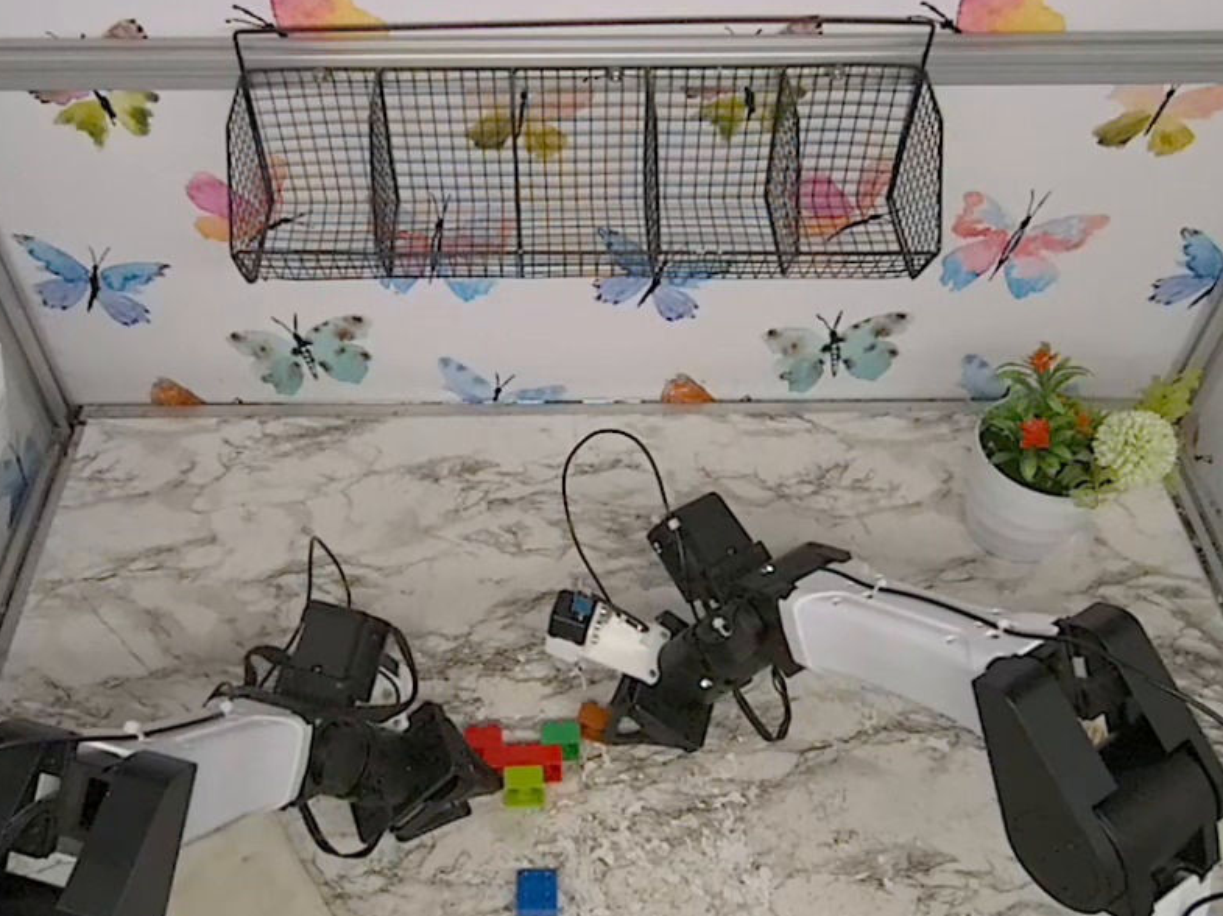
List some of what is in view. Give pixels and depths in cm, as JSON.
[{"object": "blue lego brick", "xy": [539, 890], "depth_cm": 89.5}, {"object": "potted flower plant", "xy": [1041, 463], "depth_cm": 100.7}, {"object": "black wire basket", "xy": [432, 145], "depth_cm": 99.2}]
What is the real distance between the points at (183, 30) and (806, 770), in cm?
79.2
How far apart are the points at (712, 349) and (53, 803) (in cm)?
84.9
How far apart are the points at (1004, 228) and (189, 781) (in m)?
0.920
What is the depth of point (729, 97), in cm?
95.8
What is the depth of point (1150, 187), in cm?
106.1
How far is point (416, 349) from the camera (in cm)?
122.8
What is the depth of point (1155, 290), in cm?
116.2
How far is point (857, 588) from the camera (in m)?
0.711
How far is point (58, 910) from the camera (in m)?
0.481
